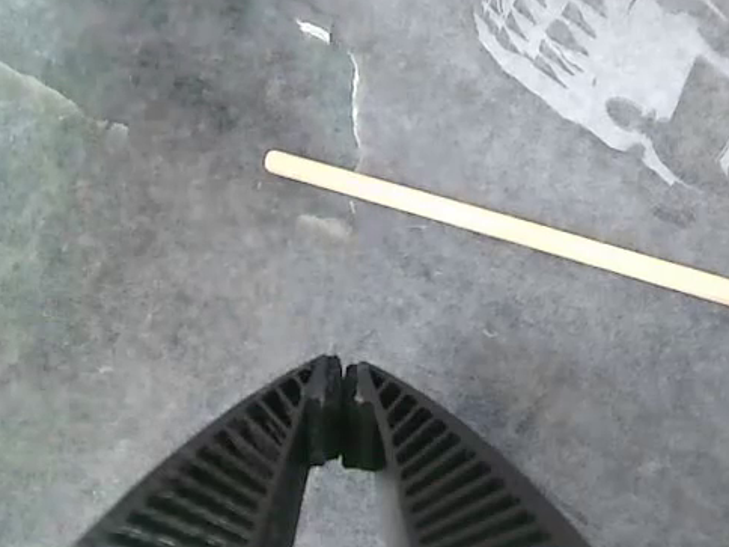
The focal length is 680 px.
(1) Estimate the distance from the camera to the point at (276, 502). [millimetres]
Solution: 96 mm.
(2) Find the depth of the point at (499, 326). [millimetres]
Solution: 160 mm.
(3) please estimate depth for the point at (610, 493)
[millimetres]
Solution: 151 mm.
(4) Can you tell me whether the point at (720, 482) or the point at (116, 363) is closer to the camera?
Solution: The point at (720, 482).
(5) distance from camera to the point at (368, 356)? [millimetres]
Solution: 163 mm.
(6) Measure how far the point at (196, 496) and the point at (276, 502) are from each other. [millimetres]
Solution: 11 mm.
(7) Along the viewing direction, how far away is the point at (196, 496)? [millimetres]
Solution: 94 mm.
(8) I need the actual distance from the point at (610, 493) to the point at (499, 326), not the on-screen one. [millimetres]
Solution: 43 mm.
